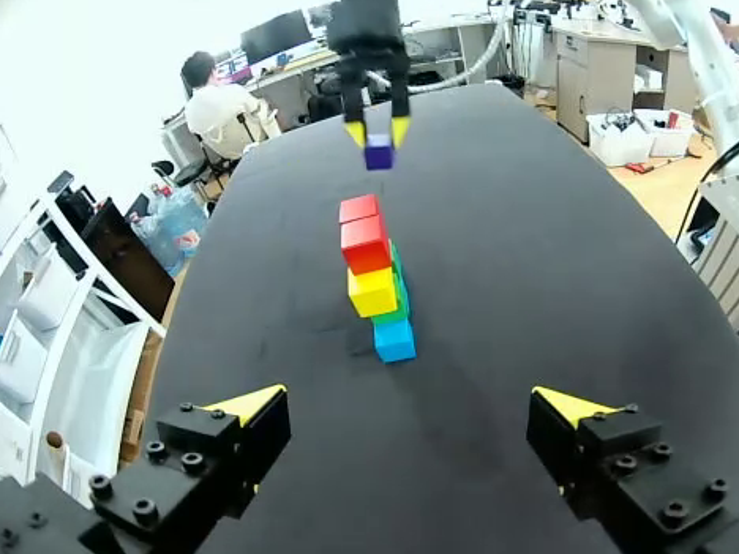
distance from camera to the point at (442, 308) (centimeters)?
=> roughly 32.2 centimeters
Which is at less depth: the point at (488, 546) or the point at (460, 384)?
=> the point at (488, 546)
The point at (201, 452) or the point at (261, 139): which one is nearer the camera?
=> the point at (201, 452)
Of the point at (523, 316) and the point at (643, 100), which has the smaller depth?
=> the point at (523, 316)
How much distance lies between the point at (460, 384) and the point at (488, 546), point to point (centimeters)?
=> roughly 14.2 centimeters
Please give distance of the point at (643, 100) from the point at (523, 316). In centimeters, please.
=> roughly 244.7 centimeters
